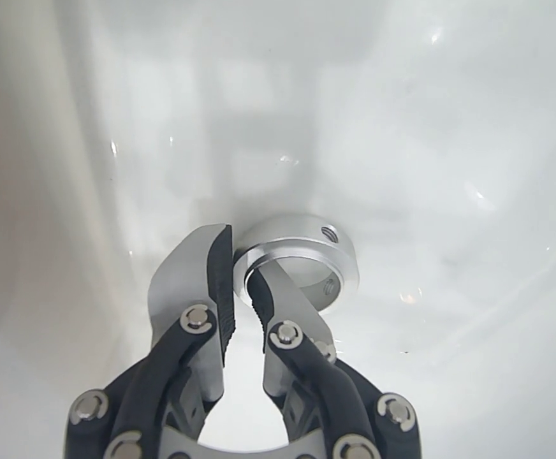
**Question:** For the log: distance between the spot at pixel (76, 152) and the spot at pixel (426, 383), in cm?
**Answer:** 23.7

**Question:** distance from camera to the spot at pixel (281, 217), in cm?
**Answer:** 11.5

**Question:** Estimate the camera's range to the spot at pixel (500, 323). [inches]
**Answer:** 6.1

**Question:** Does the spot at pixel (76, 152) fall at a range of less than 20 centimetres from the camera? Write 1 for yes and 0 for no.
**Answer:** 1

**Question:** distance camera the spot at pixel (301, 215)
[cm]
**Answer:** 11.4

